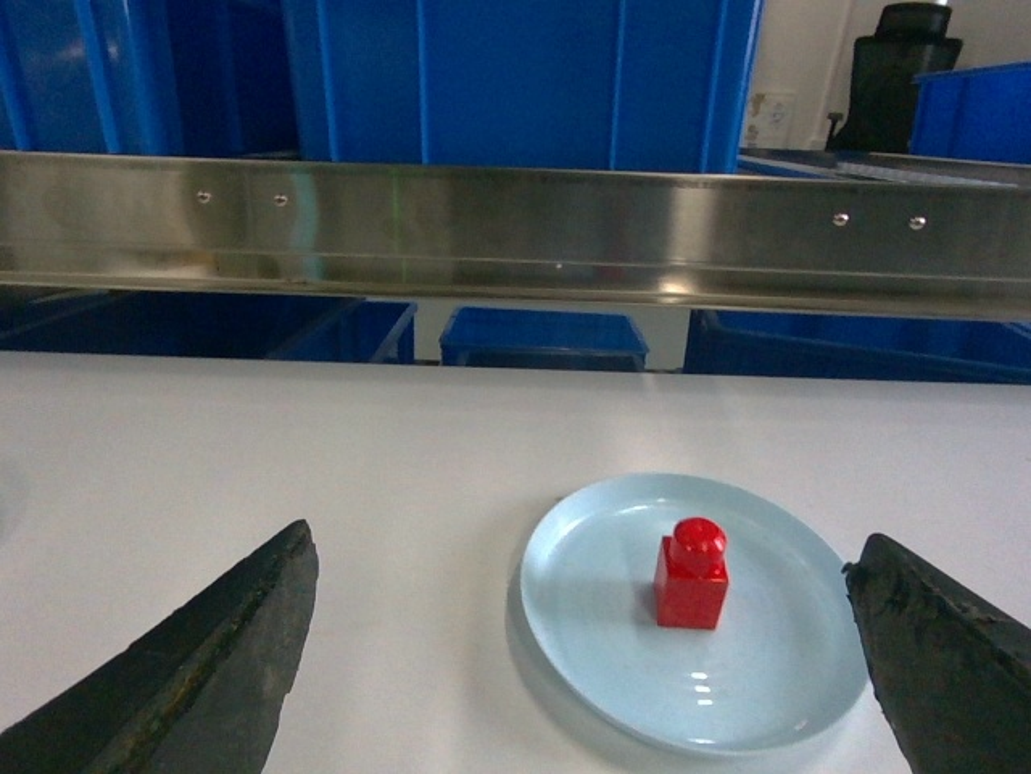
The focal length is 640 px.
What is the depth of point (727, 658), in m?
0.320
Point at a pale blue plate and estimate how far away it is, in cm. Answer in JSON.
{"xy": [645, 676], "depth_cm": 31.1}
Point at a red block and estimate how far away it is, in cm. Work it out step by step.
Pixel: (691, 574)
Edge pixels: (688, 627), (696, 518)
Size in pixels = √((696 − 688)² + (627 − 518)²) = 109 px
Actual size ≈ 5.9 cm
Depth = focal length × actual size ÷ size in pixels = 640 × 5.9 ÷ 109 = 34.6 cm
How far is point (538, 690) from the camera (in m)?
0.307
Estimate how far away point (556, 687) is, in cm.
30.9
